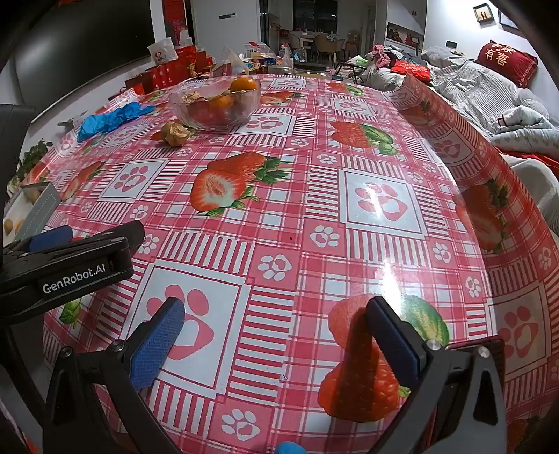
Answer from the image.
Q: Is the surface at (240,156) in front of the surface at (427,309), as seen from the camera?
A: No.
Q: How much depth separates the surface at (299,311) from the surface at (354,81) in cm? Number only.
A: 147.5
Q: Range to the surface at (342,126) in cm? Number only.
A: 24.6
